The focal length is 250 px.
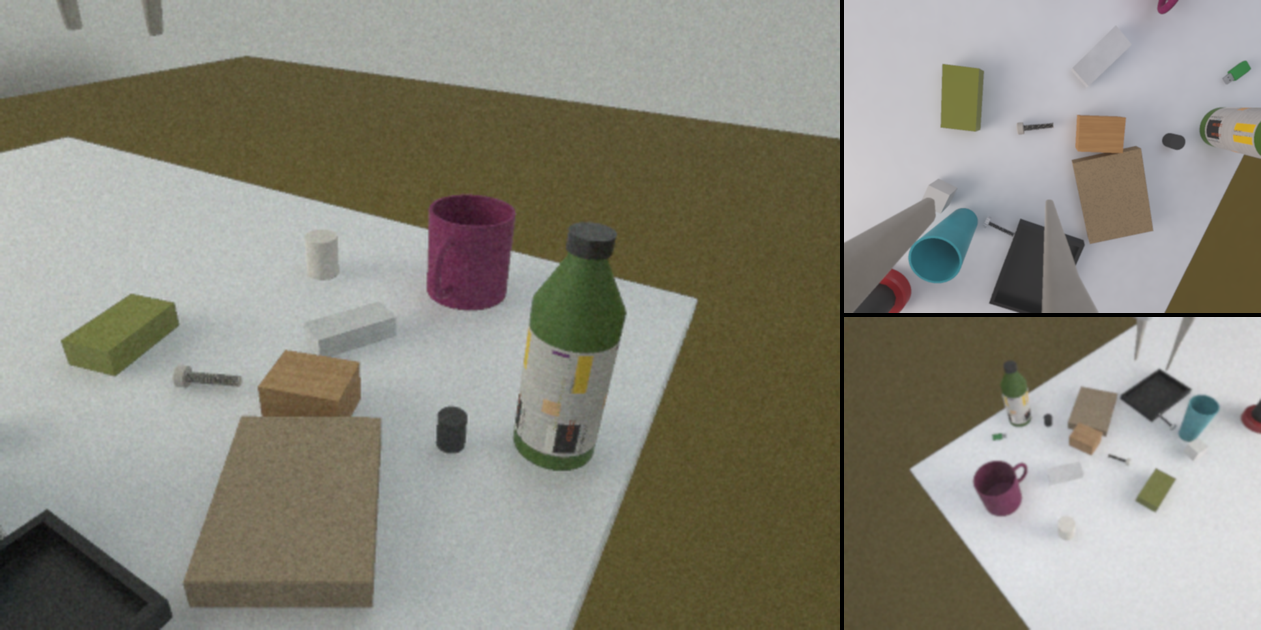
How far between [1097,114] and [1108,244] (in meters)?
0.228

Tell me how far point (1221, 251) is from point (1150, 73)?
1.226 meters

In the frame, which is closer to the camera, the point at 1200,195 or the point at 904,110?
the point at 904,110

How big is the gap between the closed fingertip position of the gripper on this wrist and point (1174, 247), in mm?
428

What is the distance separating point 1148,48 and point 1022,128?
22.4 cm

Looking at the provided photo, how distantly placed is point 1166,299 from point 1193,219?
163 mm

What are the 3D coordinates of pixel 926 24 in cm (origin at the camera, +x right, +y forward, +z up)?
(-18.4, 36.0, 19.2)

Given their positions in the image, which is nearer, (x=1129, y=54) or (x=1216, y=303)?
(x=1129, y=54)

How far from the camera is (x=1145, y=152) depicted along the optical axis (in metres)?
0.403

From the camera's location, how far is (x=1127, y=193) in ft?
1.282

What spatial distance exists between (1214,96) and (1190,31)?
10.6 cm

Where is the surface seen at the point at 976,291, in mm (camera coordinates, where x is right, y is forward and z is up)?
(-139, 452, -248)

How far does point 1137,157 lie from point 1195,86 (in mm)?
144

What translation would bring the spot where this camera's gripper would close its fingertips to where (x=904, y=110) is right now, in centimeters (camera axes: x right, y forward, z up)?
(-20.2, 26.7, 9.8)

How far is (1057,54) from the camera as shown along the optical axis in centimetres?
37.1

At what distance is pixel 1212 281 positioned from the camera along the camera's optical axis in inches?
48.87

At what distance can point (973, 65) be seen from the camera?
372 millimetres

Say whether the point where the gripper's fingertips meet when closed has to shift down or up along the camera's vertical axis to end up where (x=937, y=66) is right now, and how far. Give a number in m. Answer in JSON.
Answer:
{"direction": "up", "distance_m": 0.161}

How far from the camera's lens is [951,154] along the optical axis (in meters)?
0.399

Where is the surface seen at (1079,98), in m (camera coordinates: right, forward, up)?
(0.041, 0.384, 0.090)

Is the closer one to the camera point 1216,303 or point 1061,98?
point 1061,98

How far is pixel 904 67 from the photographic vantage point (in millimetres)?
372

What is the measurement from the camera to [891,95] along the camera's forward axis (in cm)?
38.0

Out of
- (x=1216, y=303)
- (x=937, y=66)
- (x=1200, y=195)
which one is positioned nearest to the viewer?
(x=937, y=66)

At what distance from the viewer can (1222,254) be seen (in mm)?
1211

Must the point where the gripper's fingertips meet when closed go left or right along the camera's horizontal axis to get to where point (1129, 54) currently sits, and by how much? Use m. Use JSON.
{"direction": "right", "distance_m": 0.146}

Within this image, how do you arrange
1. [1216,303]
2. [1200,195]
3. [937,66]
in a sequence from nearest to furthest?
[937,66], [1200,195], [1216,303]
